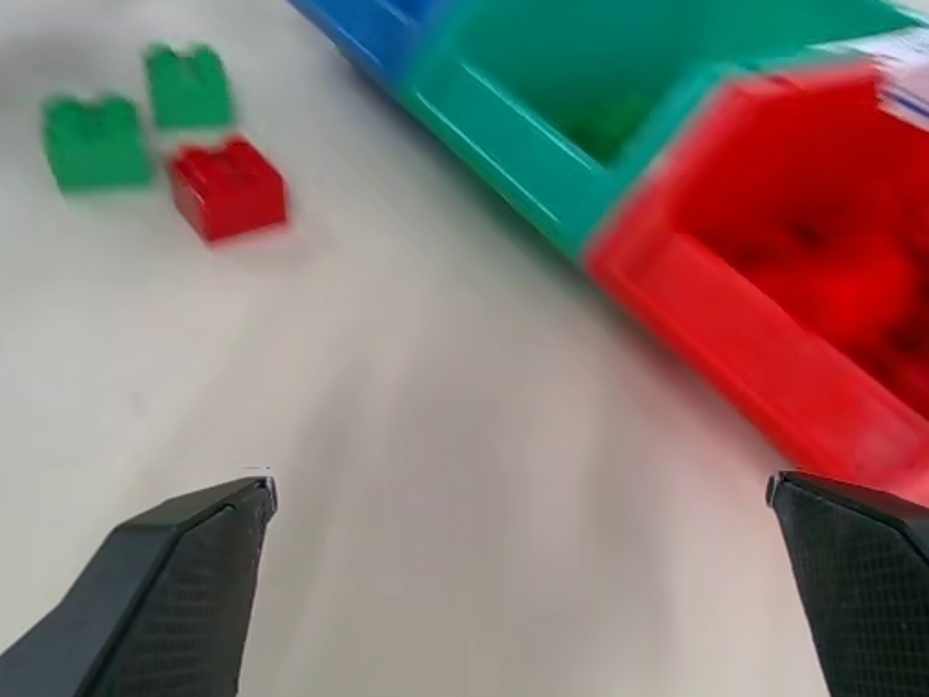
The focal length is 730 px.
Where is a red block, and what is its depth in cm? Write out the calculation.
Position in the image: (227, 190)
Edge pixels: (174, 201), (280, 175)
Size in the image = √((280 - 174)² + (201 - 175)²) = 109 px
Actual size ≈ 4.1 cm
Distance = focal length × actual size / size in the image = 730 × 4.1 / 109 = 27.5 cm
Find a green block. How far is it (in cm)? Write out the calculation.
Position in the image: (184, 81)
Edge pixels: (148, 88), (229, 84)
Size in the image = √((229 - 148)² + (88 - 84)²) = 81 px
Actual size ≈ 3.2 cm
Distance = focal length × actual size / size in the image = 730 × 3.2 / 81 = 28.8 cm
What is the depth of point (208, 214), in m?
0.251
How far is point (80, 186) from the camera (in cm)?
26.6
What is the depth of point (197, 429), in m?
0.206
